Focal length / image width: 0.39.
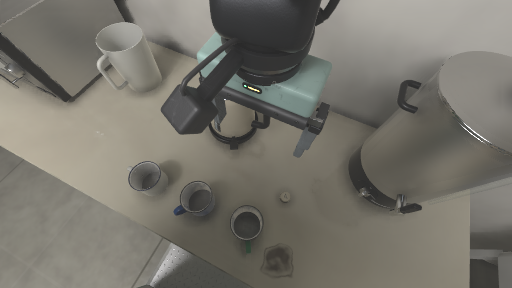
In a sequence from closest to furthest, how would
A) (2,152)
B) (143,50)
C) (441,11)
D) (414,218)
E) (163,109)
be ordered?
(163,109) → (441,11) → (414,218) → (143,50) → (2,152)

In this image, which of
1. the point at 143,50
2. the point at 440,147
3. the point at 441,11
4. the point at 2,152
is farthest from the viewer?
the point at 2,152

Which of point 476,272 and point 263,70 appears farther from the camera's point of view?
point 476,272

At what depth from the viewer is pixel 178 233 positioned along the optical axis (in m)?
0.613

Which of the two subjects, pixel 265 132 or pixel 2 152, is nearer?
pixel 265 132

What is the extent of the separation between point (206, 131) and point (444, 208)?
0.816 m

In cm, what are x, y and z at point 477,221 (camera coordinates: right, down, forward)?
(106.3, 37.2, 102.2)

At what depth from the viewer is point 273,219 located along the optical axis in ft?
2.093

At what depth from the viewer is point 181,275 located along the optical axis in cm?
110.8

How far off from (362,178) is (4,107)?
1.276 metres

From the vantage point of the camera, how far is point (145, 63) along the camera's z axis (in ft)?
2.424

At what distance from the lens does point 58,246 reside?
4.234 feet

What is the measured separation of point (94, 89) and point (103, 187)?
16.56 inches

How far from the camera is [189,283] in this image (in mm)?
1093

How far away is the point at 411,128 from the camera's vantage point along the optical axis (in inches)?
17.07

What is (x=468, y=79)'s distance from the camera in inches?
14.34

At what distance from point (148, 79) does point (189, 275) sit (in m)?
0.979

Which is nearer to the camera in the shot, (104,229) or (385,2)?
(385,2)

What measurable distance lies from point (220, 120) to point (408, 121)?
1.295 feet

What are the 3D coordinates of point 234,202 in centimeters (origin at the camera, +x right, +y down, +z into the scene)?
(-6.6, 18.1, 65.7)

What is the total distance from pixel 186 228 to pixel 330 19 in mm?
704

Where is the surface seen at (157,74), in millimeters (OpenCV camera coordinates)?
(-380, -268, 821)

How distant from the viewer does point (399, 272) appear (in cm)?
58.6
